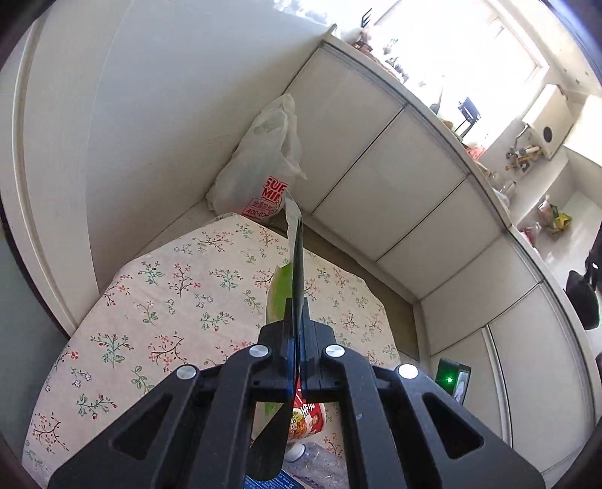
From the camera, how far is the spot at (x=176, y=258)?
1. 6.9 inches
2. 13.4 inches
2.
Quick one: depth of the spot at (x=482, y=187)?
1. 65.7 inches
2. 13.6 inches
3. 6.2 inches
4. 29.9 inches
4.
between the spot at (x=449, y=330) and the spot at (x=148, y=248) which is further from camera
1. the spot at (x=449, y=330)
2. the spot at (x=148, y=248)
1.
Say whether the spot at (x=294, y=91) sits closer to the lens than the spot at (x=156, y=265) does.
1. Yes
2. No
2.
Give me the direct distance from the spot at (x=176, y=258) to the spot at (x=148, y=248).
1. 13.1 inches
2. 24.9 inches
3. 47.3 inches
1.
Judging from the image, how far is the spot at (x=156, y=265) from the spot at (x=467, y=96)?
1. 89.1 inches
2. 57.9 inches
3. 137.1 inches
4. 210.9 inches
2.
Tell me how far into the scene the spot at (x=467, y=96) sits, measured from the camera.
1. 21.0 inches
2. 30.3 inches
2.
